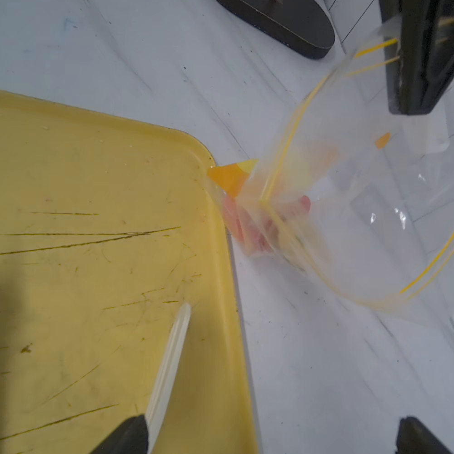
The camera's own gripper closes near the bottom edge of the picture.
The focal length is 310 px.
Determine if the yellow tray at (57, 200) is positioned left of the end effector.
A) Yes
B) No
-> A)
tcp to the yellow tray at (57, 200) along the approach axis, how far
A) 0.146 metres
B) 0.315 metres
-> A)
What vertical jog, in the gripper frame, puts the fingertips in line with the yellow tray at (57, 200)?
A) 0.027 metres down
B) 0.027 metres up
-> B)
